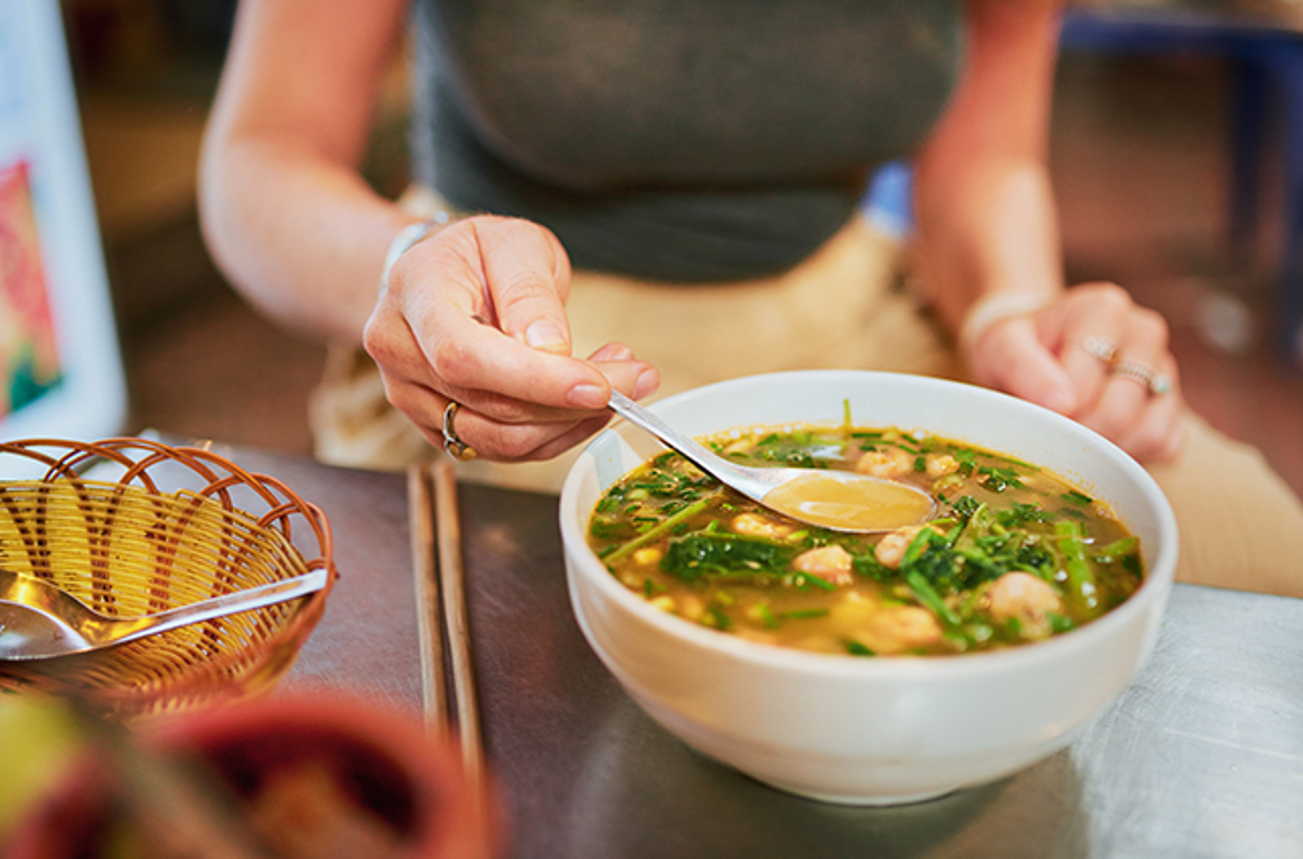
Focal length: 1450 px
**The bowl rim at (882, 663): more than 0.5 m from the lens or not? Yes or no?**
no

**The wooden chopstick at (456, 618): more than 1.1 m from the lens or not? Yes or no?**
no

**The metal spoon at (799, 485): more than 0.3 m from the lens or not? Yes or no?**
yes

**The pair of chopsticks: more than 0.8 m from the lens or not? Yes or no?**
no

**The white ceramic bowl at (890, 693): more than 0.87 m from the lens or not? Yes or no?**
no

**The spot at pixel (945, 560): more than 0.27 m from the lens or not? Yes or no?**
yes

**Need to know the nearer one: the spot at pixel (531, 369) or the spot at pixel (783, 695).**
the spot at pixel (783, 695)

